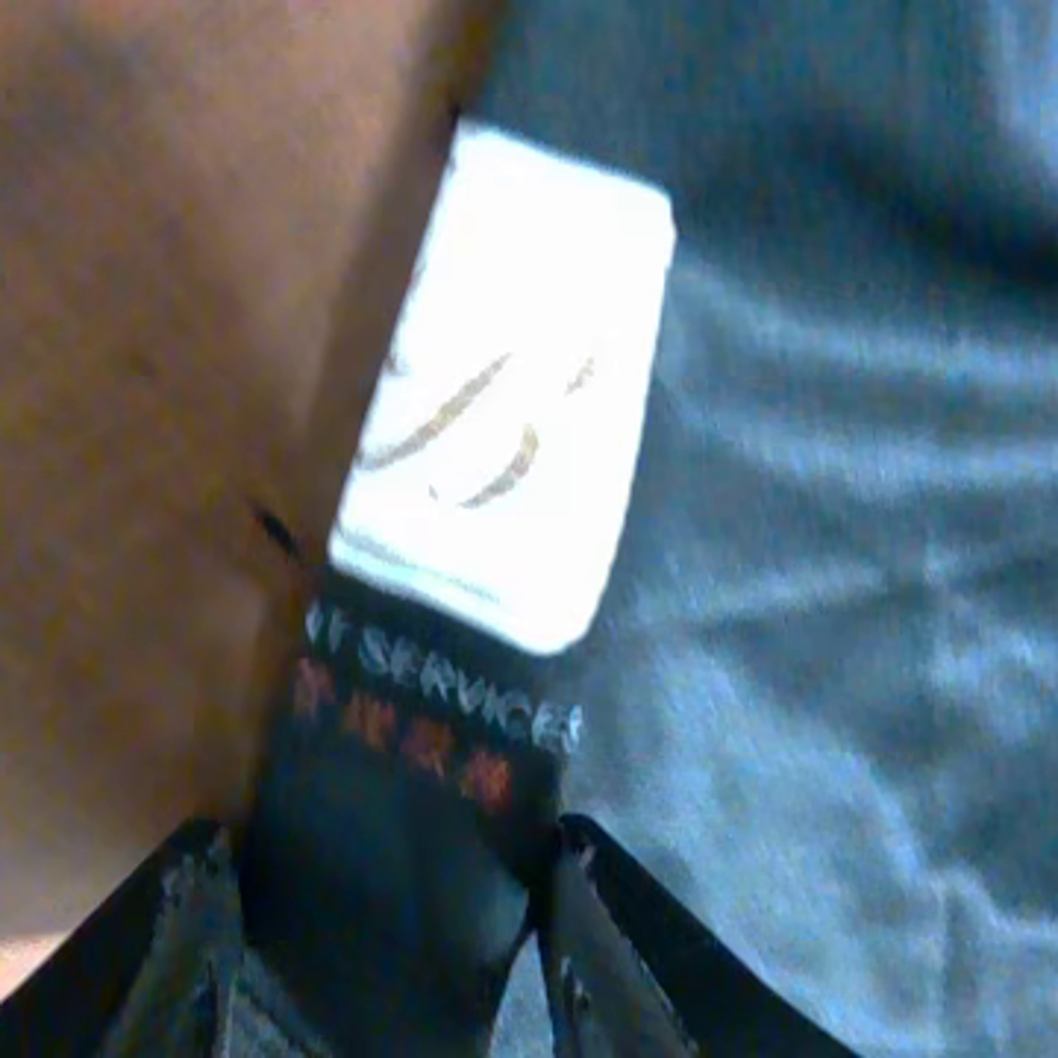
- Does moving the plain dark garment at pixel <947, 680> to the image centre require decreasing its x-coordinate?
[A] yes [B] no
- A
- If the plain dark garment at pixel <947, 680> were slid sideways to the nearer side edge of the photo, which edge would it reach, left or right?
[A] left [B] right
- B
